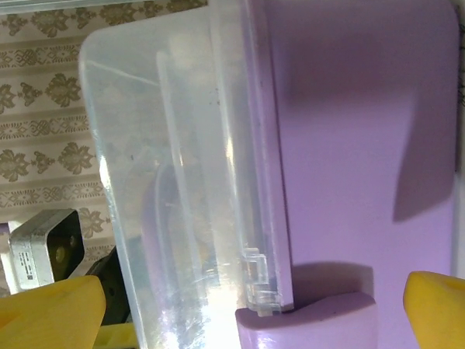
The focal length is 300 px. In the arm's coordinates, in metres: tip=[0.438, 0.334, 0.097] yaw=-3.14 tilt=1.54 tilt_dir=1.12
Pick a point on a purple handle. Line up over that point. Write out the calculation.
Purple handle: pixel (310, 329)
Spot straight below the gripper: (286, 286)
Error right in the image ~ 0.013 m
Error up in the image ~ 0.002 m
Image right, in the arm's axes = (cos(yaw), sin(yaw)) = (cos(-3.14), sin(-3.14)) = (-1.000, -0.002)
Image up, in the arm's axes = (-sin(yaw), cos(yaw)) = (0.002, -1.000)
Move = error right * image right + error up * image up = 0.013 * (-1.000, -0.002) + 0.002 * (0.002, -1.000) = (-0.013, -0.002) m
Target = tip + move = (0.438, 0.334) + (-0.013, -0.002) = (0.425, 0.332) m
Distance to move = sqrt((-0.013)**2 + (-0.002)**2) = 0.013 m
Already lined up (within 0.02 m)? 0.013 < 0.02, so yes
